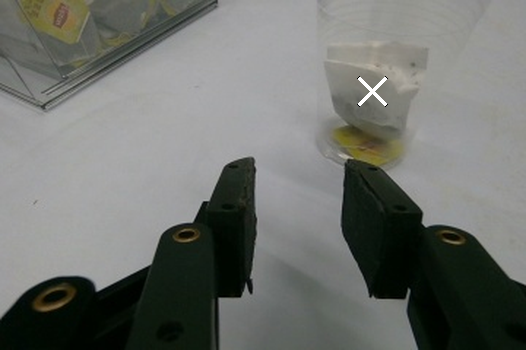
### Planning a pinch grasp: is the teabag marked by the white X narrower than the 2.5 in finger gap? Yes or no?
Yes

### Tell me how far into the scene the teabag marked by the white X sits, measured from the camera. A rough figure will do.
Approx. 5 in

